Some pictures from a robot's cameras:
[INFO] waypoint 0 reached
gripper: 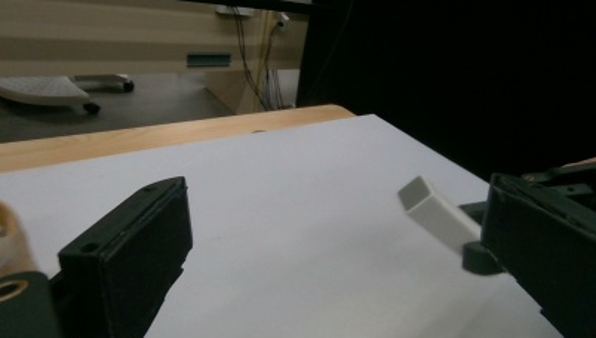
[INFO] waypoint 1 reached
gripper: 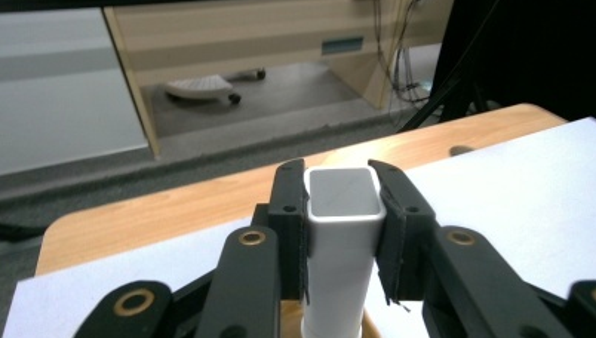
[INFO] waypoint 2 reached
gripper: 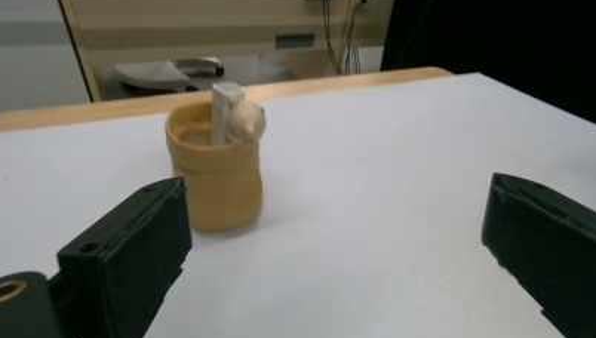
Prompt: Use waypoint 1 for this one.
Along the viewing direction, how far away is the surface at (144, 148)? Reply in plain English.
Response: The range from the camera to the surface at (144, 148) is 1.342 meters.

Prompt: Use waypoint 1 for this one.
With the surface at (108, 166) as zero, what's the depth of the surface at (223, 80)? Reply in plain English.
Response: Compared with the surface at (108, 166), the surface at (223, 80) is farther from the lens by 0.426 meters.

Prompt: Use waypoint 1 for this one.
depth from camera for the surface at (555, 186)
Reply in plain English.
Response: The camera is separated from the surface at (555, 186) by 0.400 meters.

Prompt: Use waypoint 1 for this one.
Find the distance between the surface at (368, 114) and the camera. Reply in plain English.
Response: The camera's distance to the surface at (368, 114) comes out to 1.715 meters.

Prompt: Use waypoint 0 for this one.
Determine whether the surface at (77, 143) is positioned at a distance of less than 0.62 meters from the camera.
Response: yes

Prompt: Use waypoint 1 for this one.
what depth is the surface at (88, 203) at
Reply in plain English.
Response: Measured from the camera, the surface at (88, 203) is 1.191 meters away.

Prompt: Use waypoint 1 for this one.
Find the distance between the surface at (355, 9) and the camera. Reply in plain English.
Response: From the lens, the surface at (355, 9) is about 1.346 meters away.

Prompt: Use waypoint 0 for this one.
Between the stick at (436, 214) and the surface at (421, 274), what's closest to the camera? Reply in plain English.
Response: Comparing how far the stick at (436, 214) and the surface at (421, 274) are from the camera, the nearer is the stick at (436, 214).

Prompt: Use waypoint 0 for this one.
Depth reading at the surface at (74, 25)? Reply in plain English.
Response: Looking through the camera, the surface at (74, 25) is about 1.119 meters away.

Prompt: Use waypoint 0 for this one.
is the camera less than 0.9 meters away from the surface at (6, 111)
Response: no

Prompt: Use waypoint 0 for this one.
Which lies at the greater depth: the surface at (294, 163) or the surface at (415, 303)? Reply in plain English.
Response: Given the surface at (294, 163) and the surface at (415, 303), the farther one from the lens is the surface at (294, 163).

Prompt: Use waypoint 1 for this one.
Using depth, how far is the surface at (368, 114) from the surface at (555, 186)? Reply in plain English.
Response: The Euclidean distance from the surface at (368, 114) to the surface at (555, 186) measures 1.353 meters.

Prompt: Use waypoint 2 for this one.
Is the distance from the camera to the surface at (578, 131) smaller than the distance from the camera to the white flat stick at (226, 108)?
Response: no

